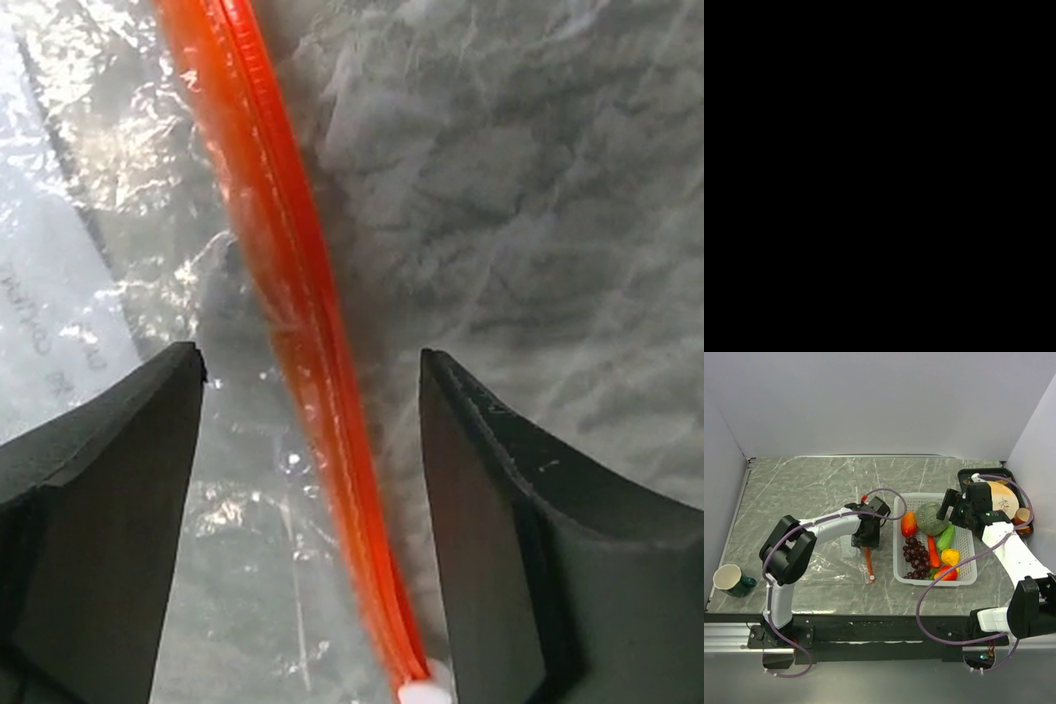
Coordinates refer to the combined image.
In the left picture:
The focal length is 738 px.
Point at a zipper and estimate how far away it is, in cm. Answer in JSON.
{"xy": [269, 196], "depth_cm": 14.2}
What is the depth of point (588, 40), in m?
0.13
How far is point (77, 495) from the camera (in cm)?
8.2
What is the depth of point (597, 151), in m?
0.14
